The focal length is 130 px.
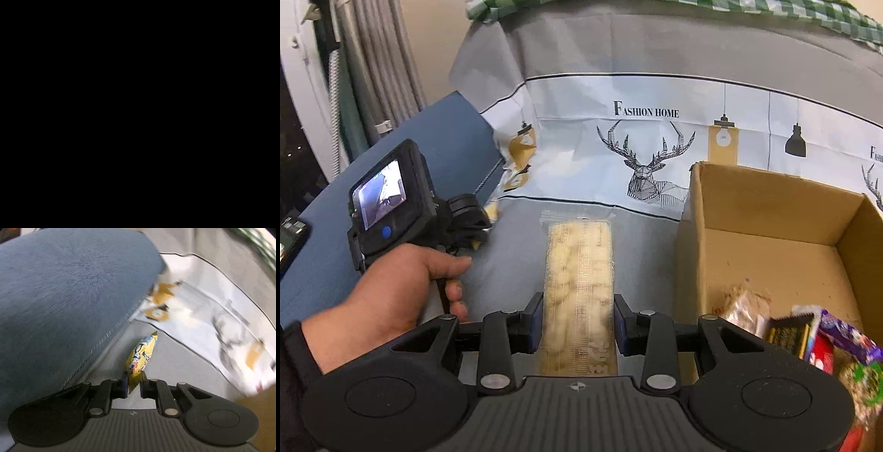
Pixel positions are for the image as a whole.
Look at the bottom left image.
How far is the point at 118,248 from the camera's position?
0.131 metres

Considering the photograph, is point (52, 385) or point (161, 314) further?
point (161, 314)

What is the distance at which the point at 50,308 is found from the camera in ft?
0.237

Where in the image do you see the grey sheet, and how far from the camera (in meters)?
[172,366], 0.231 meters

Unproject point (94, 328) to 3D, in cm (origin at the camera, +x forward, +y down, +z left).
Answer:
(13.5, -1.7, 4.3)

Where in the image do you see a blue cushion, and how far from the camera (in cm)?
[69, 297], 8.4 cm

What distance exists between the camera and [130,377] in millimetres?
136

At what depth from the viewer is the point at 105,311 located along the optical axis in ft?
0.450

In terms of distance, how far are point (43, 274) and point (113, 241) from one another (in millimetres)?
119

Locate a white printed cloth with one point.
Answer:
(198, 317)

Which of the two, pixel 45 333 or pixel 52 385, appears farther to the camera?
pixel 52 385

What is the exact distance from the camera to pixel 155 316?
299mm

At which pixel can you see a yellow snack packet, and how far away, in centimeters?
[140,357], 14.9 centimeters

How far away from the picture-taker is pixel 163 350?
0.807 ft

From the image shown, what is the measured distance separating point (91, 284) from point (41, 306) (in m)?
0.051

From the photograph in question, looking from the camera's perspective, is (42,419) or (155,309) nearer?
(42,419)

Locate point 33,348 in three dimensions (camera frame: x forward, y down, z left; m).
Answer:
(0.066, 0.003, 0.067)

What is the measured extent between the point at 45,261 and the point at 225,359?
0.416 m

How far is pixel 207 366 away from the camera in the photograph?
0.838 ft

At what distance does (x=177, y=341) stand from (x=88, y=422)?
0.822 feet

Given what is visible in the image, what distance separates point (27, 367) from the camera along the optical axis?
6.4 centimetres
